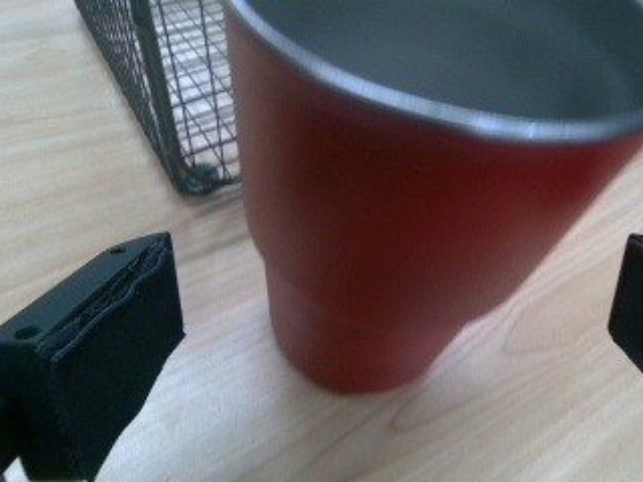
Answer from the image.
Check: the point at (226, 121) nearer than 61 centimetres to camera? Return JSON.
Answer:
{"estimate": true}
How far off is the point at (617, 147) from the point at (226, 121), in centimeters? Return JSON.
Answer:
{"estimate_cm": 21.6}
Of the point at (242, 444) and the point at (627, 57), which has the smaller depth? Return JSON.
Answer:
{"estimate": "point at (627, 57)"}
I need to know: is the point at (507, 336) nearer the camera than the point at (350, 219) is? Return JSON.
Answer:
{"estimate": false}
